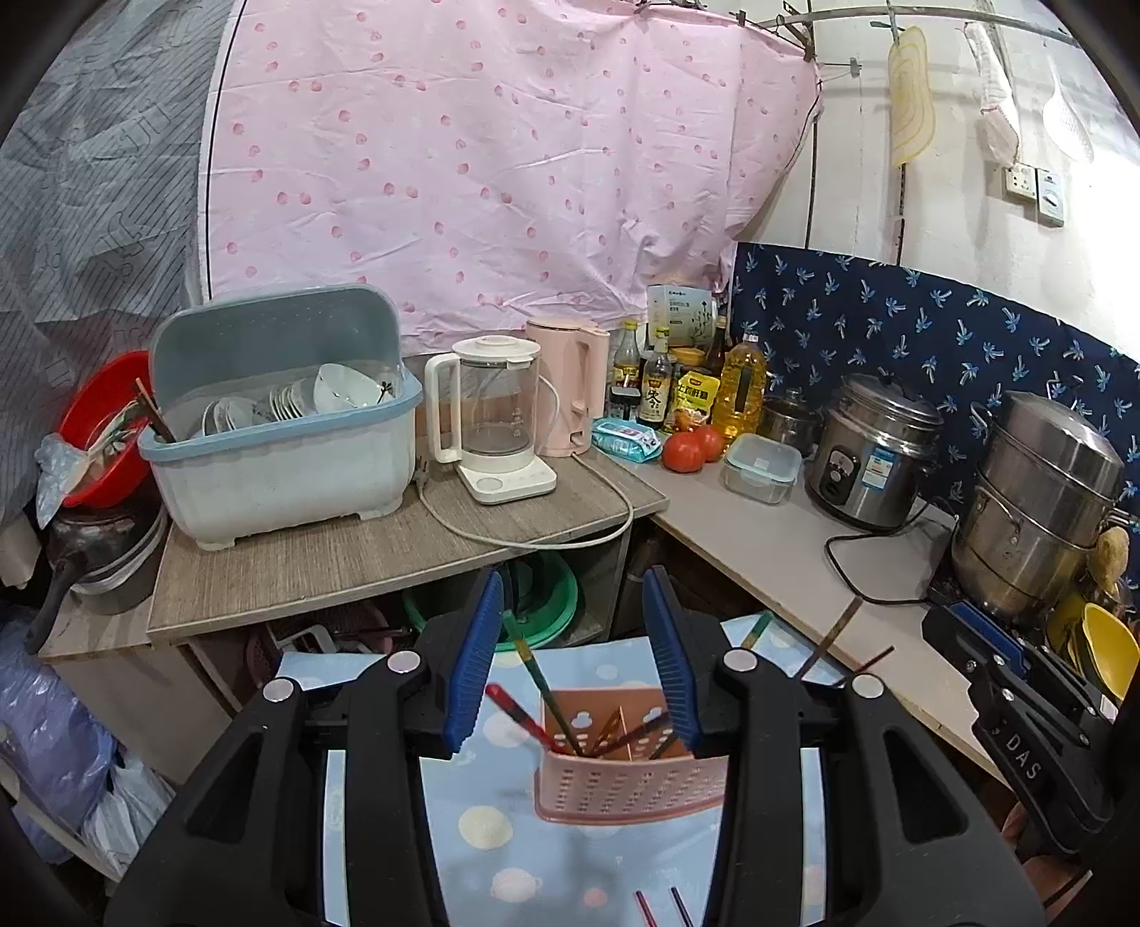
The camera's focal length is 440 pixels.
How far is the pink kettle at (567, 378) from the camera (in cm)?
80.9
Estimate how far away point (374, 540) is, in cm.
55.0
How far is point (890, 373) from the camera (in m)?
0.831
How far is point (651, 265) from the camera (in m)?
1.044
